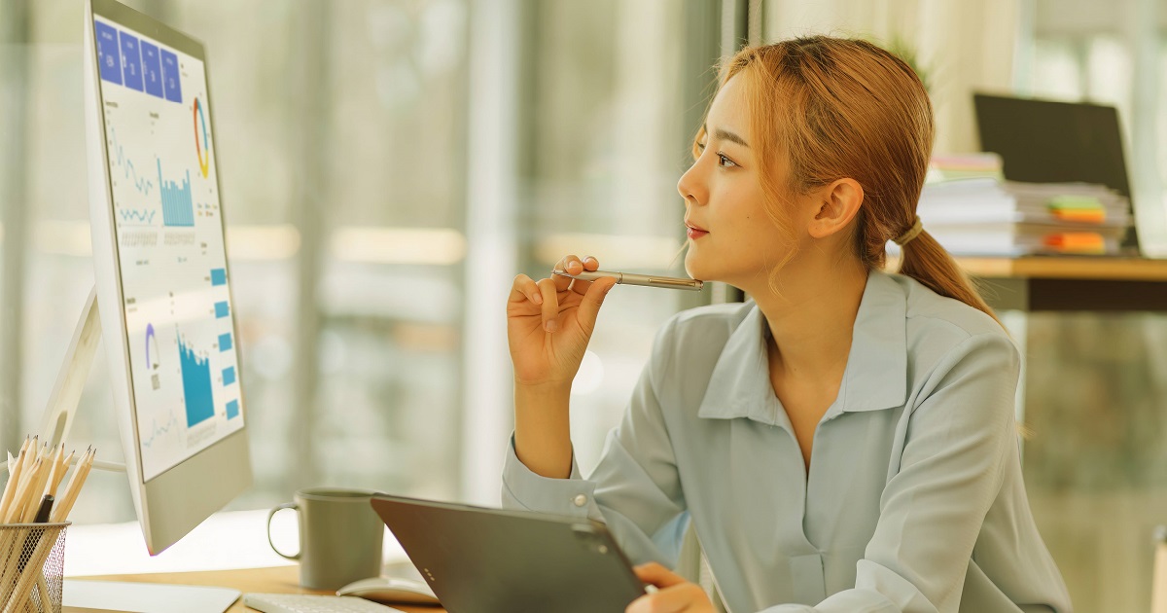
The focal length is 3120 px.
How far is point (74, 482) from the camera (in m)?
2.52
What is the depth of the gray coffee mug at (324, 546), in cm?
274.5
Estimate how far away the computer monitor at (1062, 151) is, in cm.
348.1
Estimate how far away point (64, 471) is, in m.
2.52
